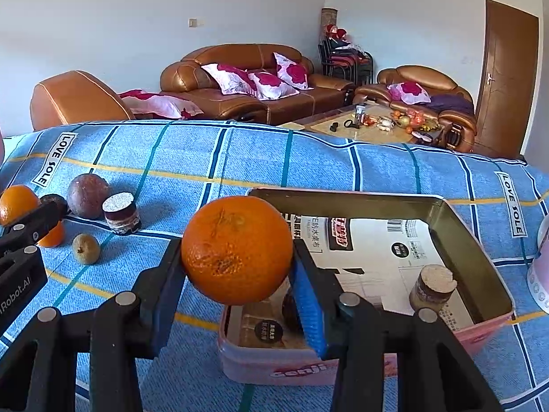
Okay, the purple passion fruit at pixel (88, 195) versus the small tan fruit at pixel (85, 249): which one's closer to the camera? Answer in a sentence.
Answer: Of the small tan fruit at pixel (85, 249) and the purple passion fruit at pixel (88, 195), the one nearer the lens is the small tan fruit.
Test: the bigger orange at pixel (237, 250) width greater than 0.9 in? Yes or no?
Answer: yes
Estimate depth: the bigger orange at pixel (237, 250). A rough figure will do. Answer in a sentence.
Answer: The camera depth at the bigger orange at pixel (237, 250) is 4 in.
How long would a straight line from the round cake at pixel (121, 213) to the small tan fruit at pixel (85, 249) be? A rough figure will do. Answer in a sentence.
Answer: Going straight from the round cake at pixel (121, 213) to the small tan fruit at pixel (85, 249) covers 2 in.
